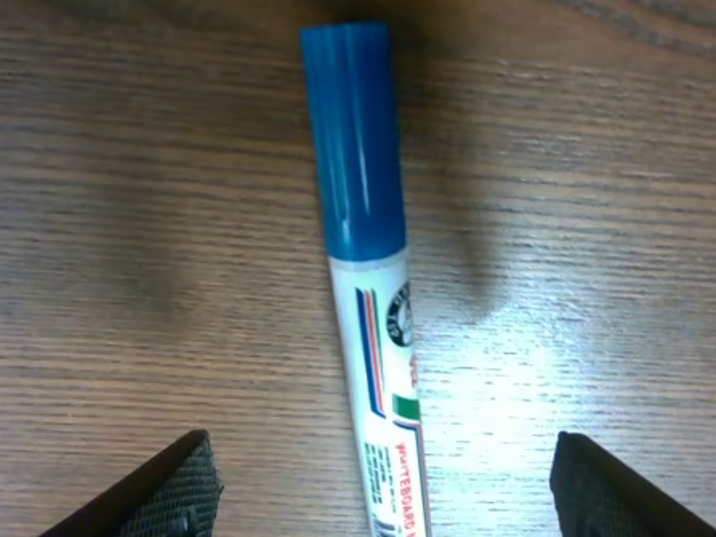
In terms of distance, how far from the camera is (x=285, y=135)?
9.8cm

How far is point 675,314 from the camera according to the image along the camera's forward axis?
115 millimetres

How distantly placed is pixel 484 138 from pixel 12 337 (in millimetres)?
108

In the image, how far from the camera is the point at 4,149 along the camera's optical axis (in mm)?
99

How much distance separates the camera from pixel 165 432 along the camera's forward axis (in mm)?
126

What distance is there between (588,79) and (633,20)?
0.48 inches

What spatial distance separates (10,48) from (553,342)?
0.12m

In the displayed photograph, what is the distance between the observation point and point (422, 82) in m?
0.10

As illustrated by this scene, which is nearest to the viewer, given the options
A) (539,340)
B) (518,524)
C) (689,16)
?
(689,16)

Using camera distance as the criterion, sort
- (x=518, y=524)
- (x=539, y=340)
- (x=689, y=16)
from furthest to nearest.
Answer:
(x=518, y=524) → (x=539, y=340) → (x=689, y=16)

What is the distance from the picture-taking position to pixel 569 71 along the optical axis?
0.309ft

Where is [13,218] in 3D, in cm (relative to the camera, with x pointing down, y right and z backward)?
(-1.0, -6.7, -10.5)

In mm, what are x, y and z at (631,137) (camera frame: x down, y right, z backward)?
(-26, 54, -99)

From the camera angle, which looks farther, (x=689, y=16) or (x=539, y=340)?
(x=539, y=340)

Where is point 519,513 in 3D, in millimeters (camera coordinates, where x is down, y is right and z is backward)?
(67, 44, -140)

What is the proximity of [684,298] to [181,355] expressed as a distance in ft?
0.37

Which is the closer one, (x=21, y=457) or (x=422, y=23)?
(x=422, y=23)

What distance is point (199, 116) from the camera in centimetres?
9.7

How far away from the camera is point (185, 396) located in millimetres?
122

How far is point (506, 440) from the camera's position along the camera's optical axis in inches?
5.09

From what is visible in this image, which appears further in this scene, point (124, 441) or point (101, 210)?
point (124, 441)

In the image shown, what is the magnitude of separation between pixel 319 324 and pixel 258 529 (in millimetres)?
65
